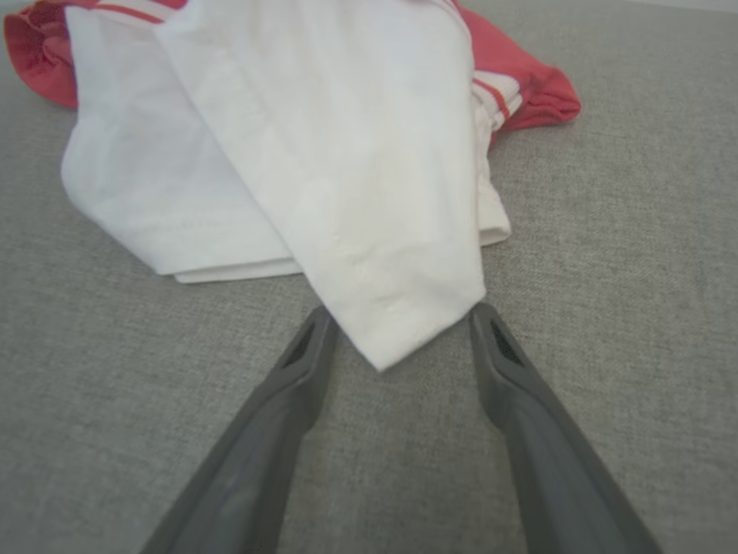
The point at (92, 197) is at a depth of 12.4 cm.
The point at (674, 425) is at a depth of 7.7 cm.
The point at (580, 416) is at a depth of 8.2 cm.
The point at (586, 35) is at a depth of 19.2 cm.
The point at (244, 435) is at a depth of 7.2 cm.
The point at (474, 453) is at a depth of 8.2 cm.
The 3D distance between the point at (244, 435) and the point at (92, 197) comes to 9.6 cm.
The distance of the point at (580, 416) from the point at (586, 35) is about 20.6 cm.
